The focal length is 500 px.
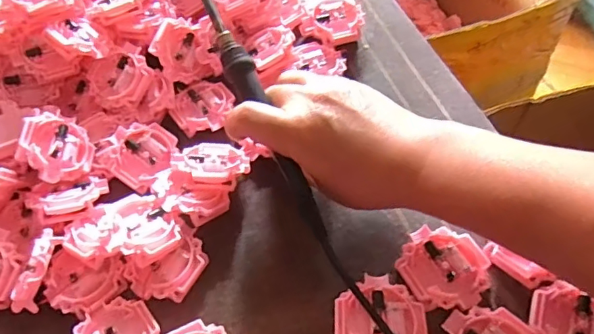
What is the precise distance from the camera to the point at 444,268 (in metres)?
0.32

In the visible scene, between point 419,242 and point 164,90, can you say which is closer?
point 419,242

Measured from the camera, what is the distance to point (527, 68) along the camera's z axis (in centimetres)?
85.2

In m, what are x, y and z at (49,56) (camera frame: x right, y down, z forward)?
(-0.202, -0.090, 0.388)

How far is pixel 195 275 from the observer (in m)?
0.33

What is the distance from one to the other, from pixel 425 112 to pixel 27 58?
0.33 m

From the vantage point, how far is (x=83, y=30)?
0.39 metres

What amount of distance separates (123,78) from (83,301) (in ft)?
0.58

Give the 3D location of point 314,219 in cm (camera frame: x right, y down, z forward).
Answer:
(1.0, 3.3, 31.8)

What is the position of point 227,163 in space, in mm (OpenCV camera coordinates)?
(-52, -3, 365)

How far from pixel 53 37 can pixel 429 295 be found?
1.088ft

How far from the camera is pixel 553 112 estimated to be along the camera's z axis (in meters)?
0.85

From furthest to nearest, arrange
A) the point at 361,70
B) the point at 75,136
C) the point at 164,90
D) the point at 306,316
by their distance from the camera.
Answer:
the point at 361,70 > the point at 164,90 > the point at 75,136 > the point at 306,316

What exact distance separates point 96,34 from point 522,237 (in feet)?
1.14

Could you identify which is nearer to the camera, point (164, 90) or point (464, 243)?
point (464, 243)

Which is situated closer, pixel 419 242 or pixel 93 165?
pixel 419 242

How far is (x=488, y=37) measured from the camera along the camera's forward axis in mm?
759

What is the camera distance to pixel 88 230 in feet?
1.08

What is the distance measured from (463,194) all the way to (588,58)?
1.28 m

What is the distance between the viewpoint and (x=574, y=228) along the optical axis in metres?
0.25

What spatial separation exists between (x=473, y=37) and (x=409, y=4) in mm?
437

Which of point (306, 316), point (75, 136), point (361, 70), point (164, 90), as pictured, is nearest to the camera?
point (306, 316)

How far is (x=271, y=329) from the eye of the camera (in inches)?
12.38
